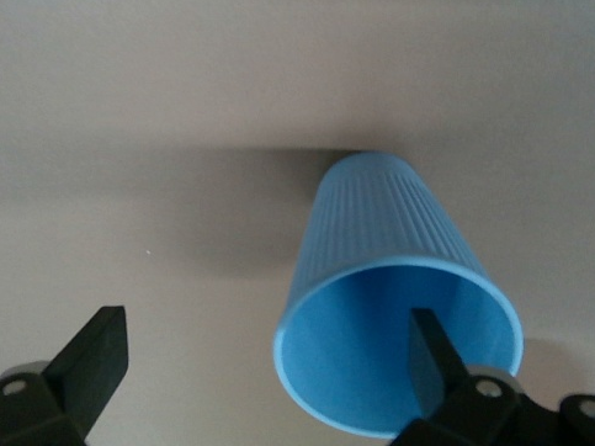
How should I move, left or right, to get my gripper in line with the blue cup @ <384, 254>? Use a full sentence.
Relative to the end effector, the blue cup @ <384, 254> falls on the right.
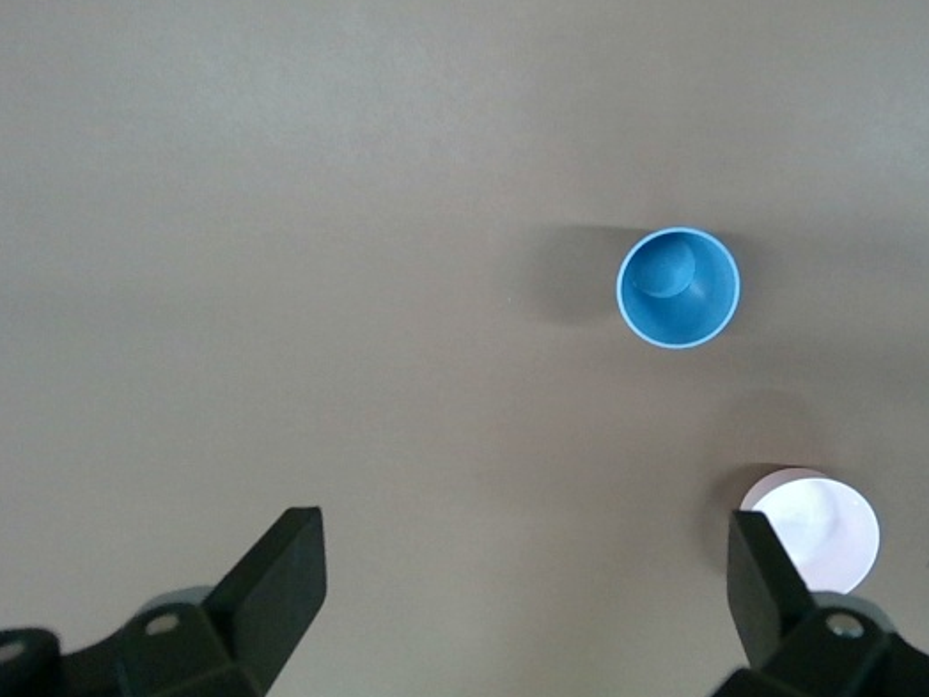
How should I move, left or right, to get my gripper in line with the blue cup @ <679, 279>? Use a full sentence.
Relative to the end effector, the blue cup @ <679, 279> falls on the right.
